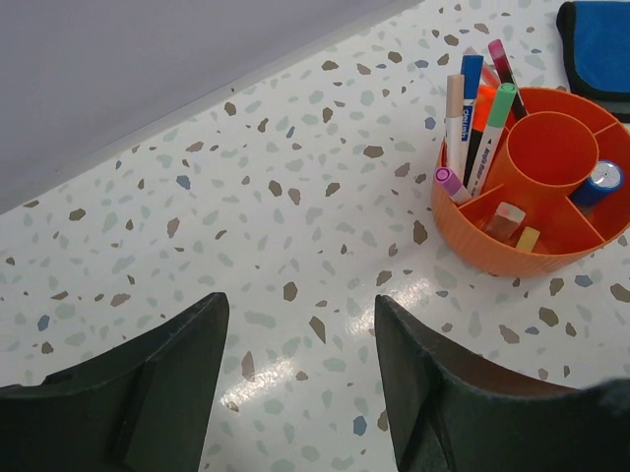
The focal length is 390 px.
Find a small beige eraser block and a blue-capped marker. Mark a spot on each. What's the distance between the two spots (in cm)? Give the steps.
Small beige eraser block: pixel (508, 216), depth ≈ 29.8 cm
Blue-capped marker: pixel (471, 63), depth ≈ 28.5 cm
Difference in the image plane ≈ 11.9 cm
Depth difference = 29.8 − 28.5 = 1.3 cm
Distance = √(difference in the image plane² + depth difference²) = √(11.9² + 1.3²) = 12.0 cm
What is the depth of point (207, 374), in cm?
12.0
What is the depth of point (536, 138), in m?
0.298
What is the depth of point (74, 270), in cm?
39.8
